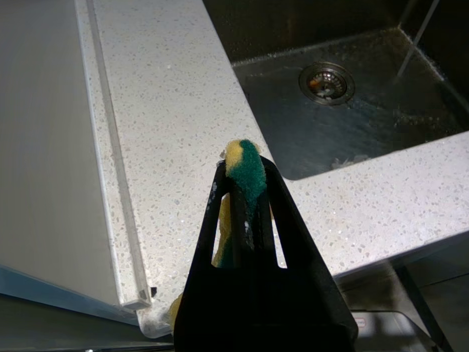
What's the as-the-crow-flies distance from the dark sink basin at <318, 48> to the drain at <327, 83>? Use a full sentence.
The 3D distance between the dark sink basin at <318, 48> and the drain at <327, 83> comes to 9.6 centimeters.
What does the drain measure across? Use a full sentence.
To grasp the drain, the gripper must open about 12.0 centimeters.
I'd like the distance from the camera to the drain. Use a full sentence.
The camera sees the drain at a depth of 69.8 centimeters.
